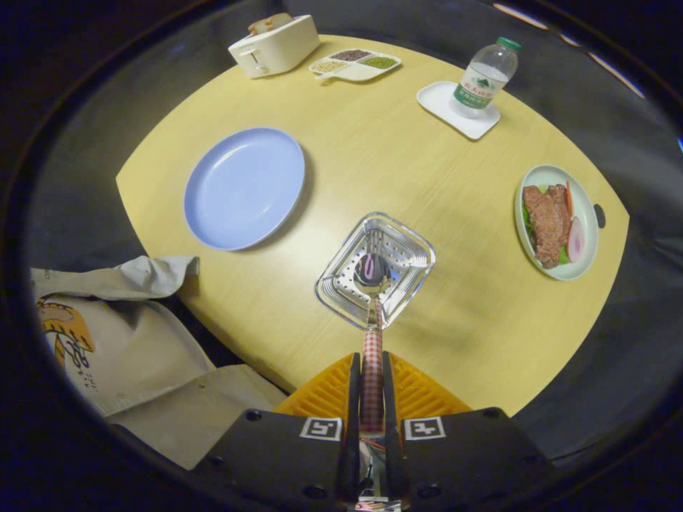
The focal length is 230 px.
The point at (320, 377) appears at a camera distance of four inches.
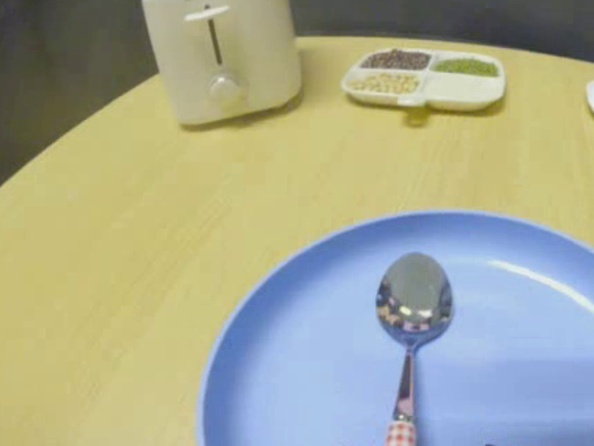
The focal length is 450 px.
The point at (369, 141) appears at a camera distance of fourteen inches.
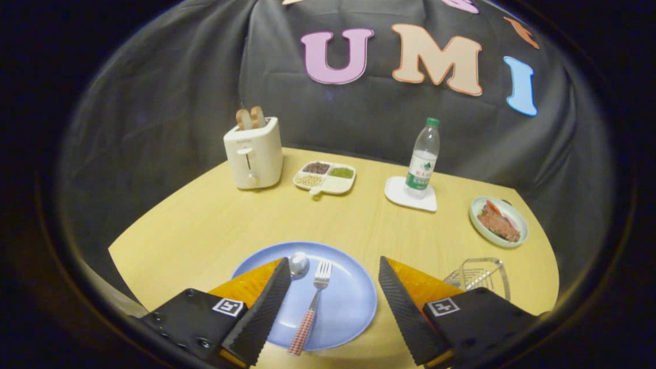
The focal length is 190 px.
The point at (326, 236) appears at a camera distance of fourteen inches.
